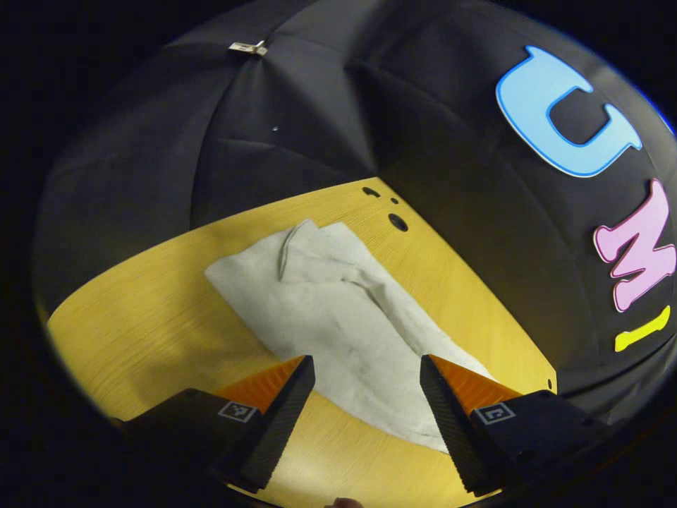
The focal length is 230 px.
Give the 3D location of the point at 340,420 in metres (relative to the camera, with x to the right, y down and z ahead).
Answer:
(-0.006, 0.177, 0.158)

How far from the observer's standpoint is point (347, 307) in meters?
0.25

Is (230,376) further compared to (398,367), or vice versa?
(398,367)

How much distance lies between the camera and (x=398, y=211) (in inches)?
19.94

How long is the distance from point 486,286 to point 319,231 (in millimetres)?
511

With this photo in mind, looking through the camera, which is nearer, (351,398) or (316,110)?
(351,398)

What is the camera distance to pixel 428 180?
48.3cm

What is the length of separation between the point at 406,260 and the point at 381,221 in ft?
0.35

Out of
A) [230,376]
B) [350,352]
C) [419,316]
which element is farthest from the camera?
[419,316]

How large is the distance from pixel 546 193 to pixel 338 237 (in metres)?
0.45

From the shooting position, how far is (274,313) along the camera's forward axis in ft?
0.68

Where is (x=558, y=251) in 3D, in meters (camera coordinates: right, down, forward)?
(0.525, -0.011, 0.349)

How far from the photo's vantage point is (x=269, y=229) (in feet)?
0.89

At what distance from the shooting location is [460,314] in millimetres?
365

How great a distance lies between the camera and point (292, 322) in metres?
0.21

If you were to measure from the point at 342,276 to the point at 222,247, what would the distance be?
149mm

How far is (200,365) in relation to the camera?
5.26 inches

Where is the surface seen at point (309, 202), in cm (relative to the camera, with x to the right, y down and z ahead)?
(-4.8, -9.5, 35.5)

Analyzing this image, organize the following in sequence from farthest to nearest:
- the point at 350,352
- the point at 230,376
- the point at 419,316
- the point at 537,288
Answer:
the point at 537,288 → the point at 419,316 → the point at 350,352 → the point at 230,376

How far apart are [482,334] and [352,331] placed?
30.9 centimetres

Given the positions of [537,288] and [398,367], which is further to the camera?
[537,288]

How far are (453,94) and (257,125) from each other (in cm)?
47.5

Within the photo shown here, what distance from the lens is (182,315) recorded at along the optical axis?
15.1cm
